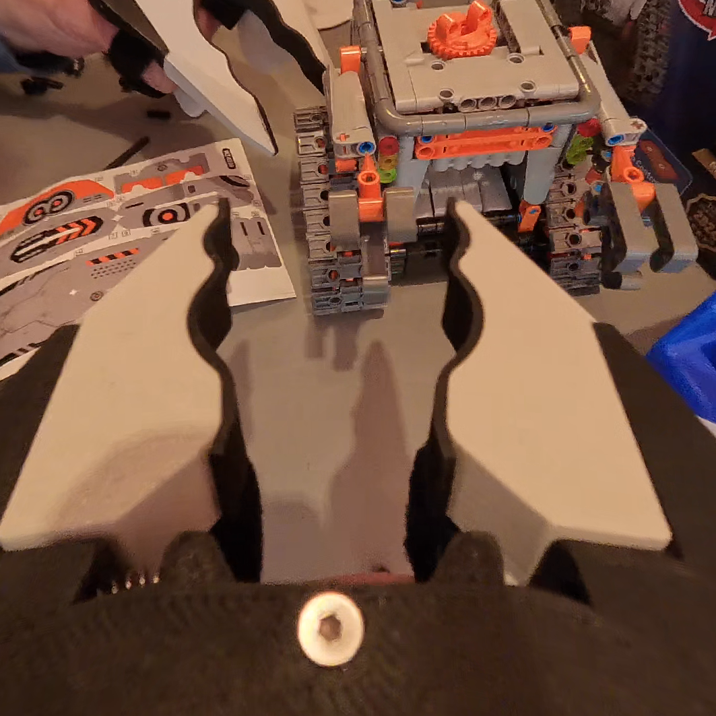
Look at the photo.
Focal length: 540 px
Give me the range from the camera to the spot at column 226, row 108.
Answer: 9.2 inches
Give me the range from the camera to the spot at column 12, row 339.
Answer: 10.5 inches
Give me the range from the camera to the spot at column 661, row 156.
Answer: 11.4 inches
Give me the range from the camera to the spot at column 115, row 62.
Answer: 9.7 inches
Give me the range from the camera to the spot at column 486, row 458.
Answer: 2.9 inches
